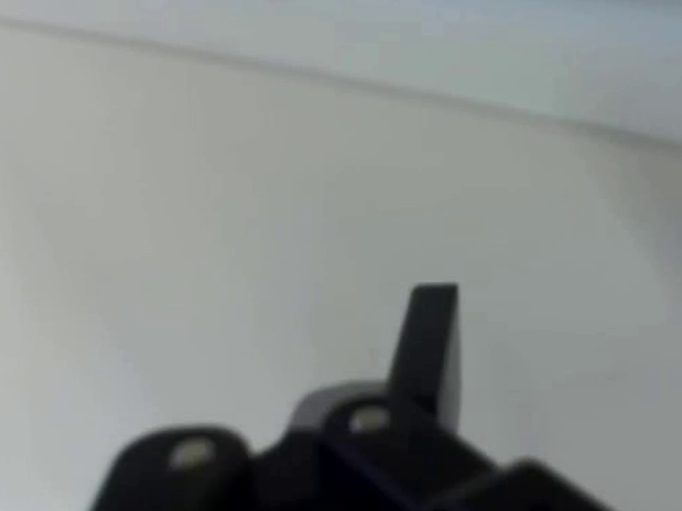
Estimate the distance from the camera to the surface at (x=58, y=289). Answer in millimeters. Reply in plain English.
It's about 253 millimeters away.
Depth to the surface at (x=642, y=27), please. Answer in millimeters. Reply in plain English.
Its depth is about 152 millimeters.
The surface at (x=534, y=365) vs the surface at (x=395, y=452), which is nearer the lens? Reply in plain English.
The nearer one is the surface at (x=395, y=452).
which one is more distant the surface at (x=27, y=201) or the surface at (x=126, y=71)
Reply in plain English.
It would be the surface at (x=27, y=201).
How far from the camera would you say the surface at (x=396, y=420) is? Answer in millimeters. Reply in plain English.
The surface at (x=396, y=420) sits about 118 millimeters away.
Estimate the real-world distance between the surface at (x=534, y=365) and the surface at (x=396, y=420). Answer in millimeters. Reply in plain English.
Around 75 millimeters, point to point.
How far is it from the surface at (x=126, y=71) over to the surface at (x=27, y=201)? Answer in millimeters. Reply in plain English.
Around 50 millimeters.
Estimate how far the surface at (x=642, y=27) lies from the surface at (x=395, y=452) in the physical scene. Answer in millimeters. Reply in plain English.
It's about 82 millimeters.
